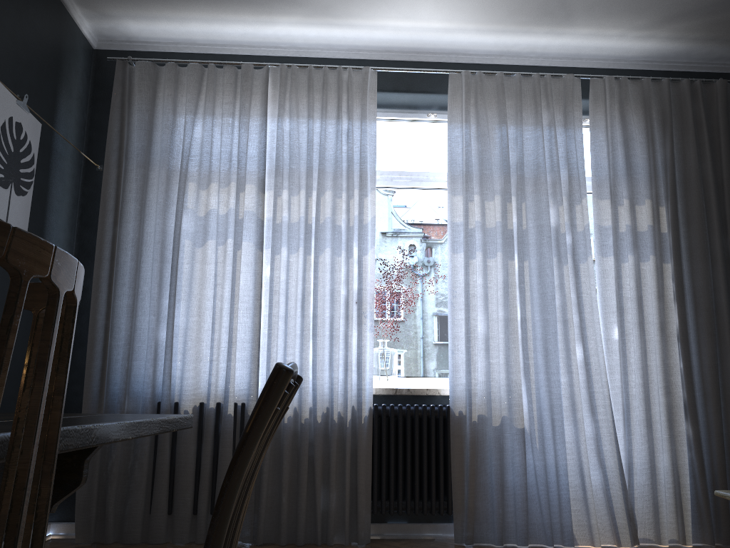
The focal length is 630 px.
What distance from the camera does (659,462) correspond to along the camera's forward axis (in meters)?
3.52

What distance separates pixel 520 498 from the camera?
135 inches

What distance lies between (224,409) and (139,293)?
837mm

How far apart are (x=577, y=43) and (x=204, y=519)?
142 inches

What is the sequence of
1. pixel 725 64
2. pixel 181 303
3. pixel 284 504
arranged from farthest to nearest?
pixel 725 64, pixel 181 303, pixel 284 504

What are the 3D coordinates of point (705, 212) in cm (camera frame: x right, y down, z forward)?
(205, -43, 381)

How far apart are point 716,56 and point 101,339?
4213mm

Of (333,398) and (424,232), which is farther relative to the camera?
(424,232)

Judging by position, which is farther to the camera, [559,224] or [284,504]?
[559,224]

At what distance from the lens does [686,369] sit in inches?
143

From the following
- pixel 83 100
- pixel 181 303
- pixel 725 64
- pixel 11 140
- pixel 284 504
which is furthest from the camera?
pixel 725 64

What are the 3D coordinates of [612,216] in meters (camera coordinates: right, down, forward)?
(1.49, -0.41, 3.81)

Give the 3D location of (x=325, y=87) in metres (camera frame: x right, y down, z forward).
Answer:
(-0.24, -1.19, 3.83)

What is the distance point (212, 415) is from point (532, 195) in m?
2.26

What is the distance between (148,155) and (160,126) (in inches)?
7.9

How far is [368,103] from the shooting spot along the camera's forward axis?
3853 millimetres

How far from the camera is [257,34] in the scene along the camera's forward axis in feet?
12.9

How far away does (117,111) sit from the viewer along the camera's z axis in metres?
3.77

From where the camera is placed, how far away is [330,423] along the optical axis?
137 inches

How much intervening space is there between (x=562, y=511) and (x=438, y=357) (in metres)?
1.14

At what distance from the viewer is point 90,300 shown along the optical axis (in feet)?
12.3

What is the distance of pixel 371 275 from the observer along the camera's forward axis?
3.68 meters

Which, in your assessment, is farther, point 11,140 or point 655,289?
point 655,289
